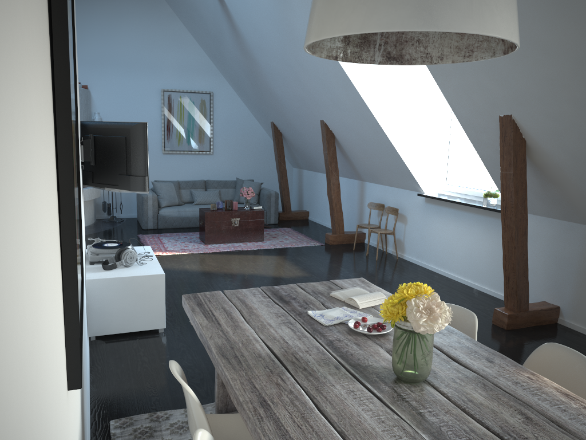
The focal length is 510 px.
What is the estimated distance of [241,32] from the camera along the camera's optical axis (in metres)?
7.43

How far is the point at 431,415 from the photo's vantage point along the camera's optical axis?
164 cm

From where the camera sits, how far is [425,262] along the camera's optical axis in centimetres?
657

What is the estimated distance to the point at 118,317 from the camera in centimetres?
407

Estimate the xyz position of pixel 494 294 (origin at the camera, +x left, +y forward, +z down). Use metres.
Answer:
(-2.16, 5.45, 0.80)

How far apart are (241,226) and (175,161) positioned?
2.83 metres

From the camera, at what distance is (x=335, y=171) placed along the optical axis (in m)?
7.60

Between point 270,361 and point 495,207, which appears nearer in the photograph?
point 270,361

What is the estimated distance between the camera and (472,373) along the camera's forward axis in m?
1.94

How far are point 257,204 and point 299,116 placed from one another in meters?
2.04

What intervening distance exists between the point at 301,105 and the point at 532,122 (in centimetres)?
417

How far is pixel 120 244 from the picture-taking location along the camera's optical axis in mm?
4611

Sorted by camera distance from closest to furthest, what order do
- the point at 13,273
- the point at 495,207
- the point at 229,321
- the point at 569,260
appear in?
the point at 13,273 < the point at 229,321 < the point at 569,260 < the point at 495,207

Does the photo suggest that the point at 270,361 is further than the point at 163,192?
No

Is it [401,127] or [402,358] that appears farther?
[401,127]

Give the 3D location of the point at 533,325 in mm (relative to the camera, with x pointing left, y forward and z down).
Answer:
(-2187, 4613, 960)

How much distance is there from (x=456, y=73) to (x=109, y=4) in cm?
699

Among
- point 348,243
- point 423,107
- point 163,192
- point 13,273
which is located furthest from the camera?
point 163,192

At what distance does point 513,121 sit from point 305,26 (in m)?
2.71

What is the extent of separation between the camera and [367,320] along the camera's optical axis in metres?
2.42

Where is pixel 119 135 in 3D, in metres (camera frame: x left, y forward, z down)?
(1.55, 4.54, -0.76)

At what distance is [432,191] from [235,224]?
115 inches

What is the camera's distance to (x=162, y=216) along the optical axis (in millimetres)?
8579
